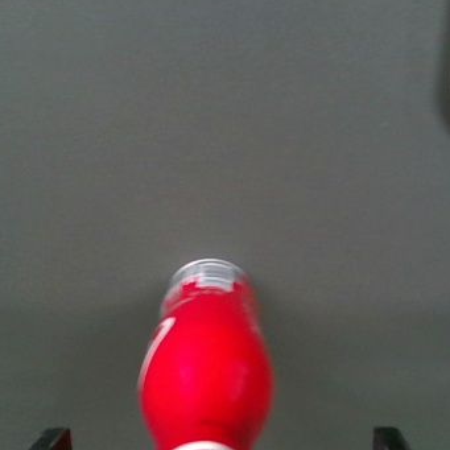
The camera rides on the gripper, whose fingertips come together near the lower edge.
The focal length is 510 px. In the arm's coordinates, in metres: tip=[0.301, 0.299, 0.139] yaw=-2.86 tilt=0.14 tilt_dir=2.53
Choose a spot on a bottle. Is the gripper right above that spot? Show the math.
Bottle: at (205, 399)
Spot straight below the gripper: (215, 408)
Error right in the picture ≈ -0.004 m
Error up in the picture ≈ 0.001 m
Picture right, in the arm's axes = (cos(yaw), sin(yaw)) = (cos(-2.86), sin(-2.86)) = (-0.961, -0.278)
Picture up, in the arm's axes = (-sin(yaw), cos(yaw)) = (0.278, -0.961)
Move = error right × picture right + error up × picture up = -0.004 × (-0.961, -0.278) + 0.001 × (0.278, -0.961) = (0.004, 0.000) m
New position = tip + move = (0.301, 0.299) + (0.004, 0.000) = (0.305, 0.299) m
Distance to move = √(0.004² + 0.000²) = 0.004 m
Lined up (within 0.02 m)? 0.004 < 0.02, so yes
